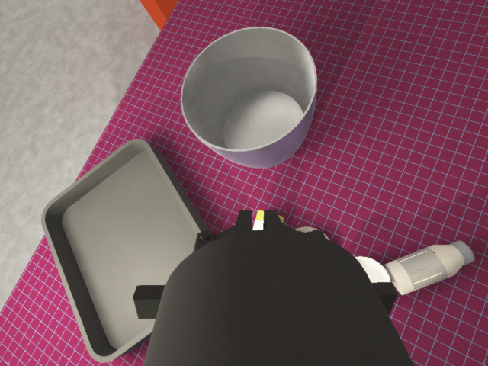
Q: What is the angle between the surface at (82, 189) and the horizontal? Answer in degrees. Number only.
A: 90
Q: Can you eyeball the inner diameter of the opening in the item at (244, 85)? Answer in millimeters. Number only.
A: 189
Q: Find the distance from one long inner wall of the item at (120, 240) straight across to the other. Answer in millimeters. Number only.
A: 238
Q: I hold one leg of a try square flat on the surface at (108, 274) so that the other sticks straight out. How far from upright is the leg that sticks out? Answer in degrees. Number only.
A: 0
